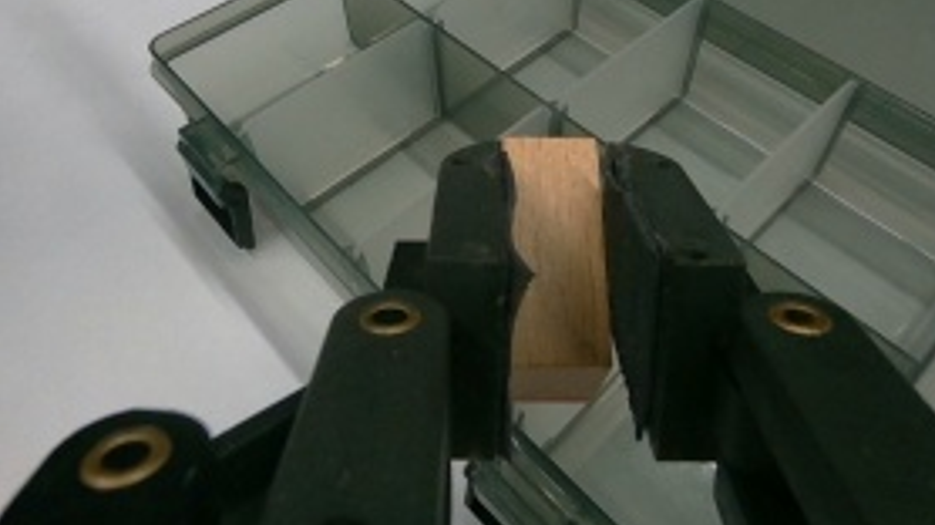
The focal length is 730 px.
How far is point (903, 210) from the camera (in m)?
0.211
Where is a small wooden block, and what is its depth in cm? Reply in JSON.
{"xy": [559, 321], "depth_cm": 9.1}
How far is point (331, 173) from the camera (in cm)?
21.5
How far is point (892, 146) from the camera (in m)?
0.192
